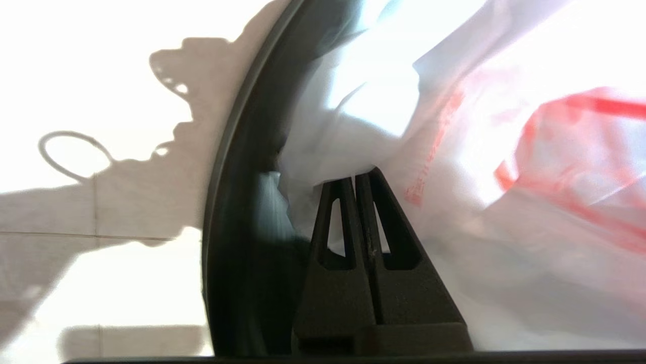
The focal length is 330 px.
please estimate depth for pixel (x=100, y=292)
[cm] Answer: Approximately 36.4 centimeters.
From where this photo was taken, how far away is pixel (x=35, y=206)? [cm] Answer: Approximately 32.5 centimeters.
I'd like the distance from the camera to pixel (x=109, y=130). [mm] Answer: Approximately 322 millimeters.
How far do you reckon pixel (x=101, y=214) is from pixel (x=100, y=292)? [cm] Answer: Approximately 9.5 centimeters.
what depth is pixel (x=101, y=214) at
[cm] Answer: Approximately 34.1 centimeters.
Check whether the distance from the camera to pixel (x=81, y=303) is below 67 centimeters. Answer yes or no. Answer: Yes.
